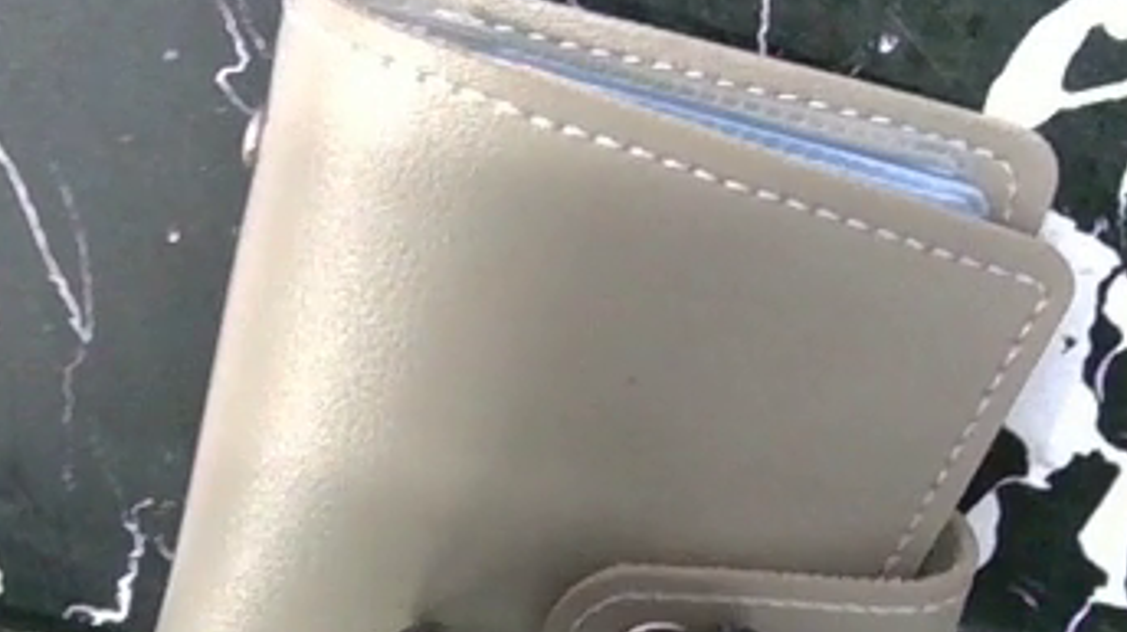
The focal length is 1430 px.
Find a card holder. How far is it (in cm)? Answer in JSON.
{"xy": [643, 306], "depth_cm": 12.7}
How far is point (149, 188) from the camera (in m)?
0.184
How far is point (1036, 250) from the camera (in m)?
0.128
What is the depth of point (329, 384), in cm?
13.0
